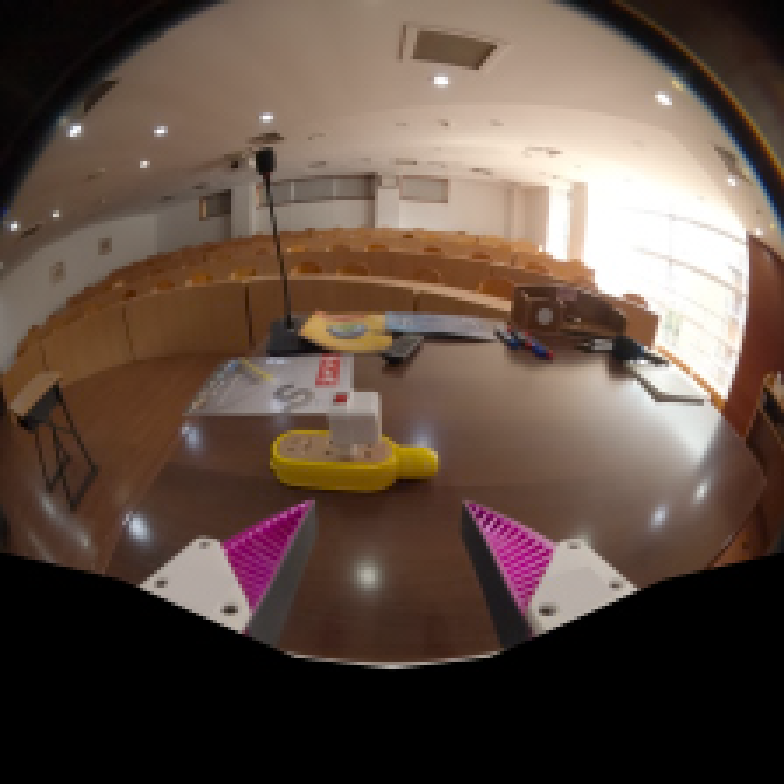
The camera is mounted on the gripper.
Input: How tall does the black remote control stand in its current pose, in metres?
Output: It stands 0.018 m high.
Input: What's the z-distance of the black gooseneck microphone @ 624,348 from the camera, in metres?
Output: Approximately 0.672 m.
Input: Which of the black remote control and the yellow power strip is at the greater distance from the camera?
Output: Probably the black remote control.
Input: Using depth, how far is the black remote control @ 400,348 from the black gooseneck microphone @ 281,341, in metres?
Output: It's about 0.259 m.
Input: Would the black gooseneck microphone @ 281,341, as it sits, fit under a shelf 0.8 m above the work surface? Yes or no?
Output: yes
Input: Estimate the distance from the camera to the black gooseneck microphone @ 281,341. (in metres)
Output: Somewhere near 0.631 m.
